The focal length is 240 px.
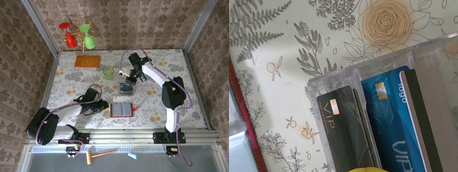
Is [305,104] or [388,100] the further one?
[305,104]

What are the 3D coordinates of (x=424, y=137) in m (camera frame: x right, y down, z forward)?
(0.044, 0.028, 0.125)

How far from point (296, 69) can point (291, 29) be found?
3.4cm

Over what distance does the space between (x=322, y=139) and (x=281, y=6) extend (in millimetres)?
119

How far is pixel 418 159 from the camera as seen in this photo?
128mm

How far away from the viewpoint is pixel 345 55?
19.6 centimetres

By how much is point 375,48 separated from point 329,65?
4.0 centimetres

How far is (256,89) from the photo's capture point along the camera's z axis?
214 mm

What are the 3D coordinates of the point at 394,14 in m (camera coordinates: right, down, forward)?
(0.041, -0.056, 0.186)

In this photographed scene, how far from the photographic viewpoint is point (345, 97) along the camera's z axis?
0.479 feet

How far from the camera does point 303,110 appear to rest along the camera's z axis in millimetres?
204

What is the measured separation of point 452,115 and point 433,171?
0.223 ft

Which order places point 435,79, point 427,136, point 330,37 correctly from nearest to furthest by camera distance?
1. point 427,136
2. point 435,79
3. point 330,37

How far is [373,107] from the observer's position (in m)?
0.158

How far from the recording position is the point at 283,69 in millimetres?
208

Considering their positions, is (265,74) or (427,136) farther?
(265,74)

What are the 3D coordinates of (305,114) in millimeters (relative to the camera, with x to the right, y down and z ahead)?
(-32, 24, 204)

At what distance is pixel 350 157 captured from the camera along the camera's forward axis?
0.147m

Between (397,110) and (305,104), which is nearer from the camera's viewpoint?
(397,110)

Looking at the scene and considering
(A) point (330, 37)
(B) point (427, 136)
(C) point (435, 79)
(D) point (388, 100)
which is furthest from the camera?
(A) point (330, 37)

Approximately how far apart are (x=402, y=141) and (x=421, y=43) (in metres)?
0.081

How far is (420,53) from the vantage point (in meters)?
0.180

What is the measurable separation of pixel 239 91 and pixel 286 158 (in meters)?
0.072
